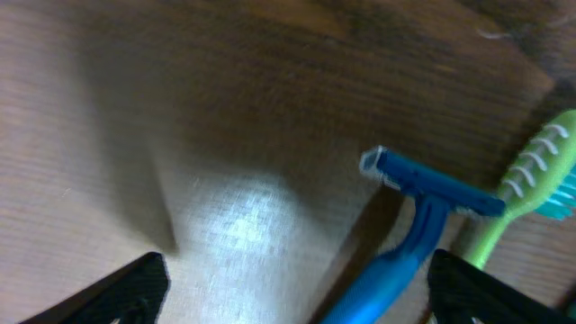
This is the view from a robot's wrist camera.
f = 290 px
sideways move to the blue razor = Right: 44 mm.
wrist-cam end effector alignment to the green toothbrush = Right: 69 mm, then up: 31 mm.
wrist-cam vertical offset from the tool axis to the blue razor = Up: 28 mm.
